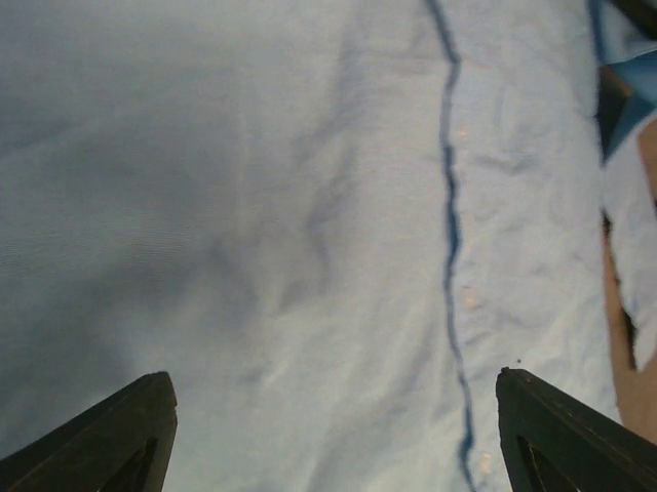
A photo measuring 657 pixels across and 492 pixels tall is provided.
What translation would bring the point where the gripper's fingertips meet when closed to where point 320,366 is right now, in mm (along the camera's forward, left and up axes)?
(47, 5, -7)

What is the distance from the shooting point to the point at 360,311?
0.519 ft

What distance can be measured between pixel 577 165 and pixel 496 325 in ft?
0.600

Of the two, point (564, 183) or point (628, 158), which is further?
point (628, 158)

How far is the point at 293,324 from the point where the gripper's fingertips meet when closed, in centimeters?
4.2

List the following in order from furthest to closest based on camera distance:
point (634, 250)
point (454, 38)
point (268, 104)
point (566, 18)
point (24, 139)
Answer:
point (634, 250)
point (566, 18)
point (454, 38)
point (268, 104)
point (24, 139)

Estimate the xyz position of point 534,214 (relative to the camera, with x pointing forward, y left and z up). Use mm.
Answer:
(270, -136, 24)

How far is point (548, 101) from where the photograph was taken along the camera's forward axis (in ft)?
0.955

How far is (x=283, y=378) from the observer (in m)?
0.131

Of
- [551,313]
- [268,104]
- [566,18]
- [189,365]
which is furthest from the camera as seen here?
[566,18]

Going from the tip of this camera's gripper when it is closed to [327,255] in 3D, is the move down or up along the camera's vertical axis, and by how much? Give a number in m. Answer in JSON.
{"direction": "up", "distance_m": 0.032}

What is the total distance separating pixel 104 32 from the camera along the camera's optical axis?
10.4 centimetres

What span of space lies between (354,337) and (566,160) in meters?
0.257

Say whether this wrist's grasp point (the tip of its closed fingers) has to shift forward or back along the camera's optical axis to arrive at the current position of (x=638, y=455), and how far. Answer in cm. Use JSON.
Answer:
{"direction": "back", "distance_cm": 3.9}

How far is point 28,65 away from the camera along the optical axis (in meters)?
0.094

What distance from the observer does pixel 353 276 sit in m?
0.157

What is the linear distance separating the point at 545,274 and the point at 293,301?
218mm

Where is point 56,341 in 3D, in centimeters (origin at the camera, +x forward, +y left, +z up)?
(9.6, 6.6, -2.2)

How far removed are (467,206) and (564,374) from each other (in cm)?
18.0

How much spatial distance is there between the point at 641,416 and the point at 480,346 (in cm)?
38.2

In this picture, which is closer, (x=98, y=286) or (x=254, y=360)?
(x=98, y=286)

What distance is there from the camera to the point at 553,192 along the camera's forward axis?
294 millimetres

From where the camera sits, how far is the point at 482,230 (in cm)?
22.4

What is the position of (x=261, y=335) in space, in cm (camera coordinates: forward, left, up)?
(12.6, 2.2, -2.7)

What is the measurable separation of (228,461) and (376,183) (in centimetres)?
11.5

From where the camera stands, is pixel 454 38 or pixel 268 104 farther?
pixel 454 38

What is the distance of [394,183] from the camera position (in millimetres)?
176
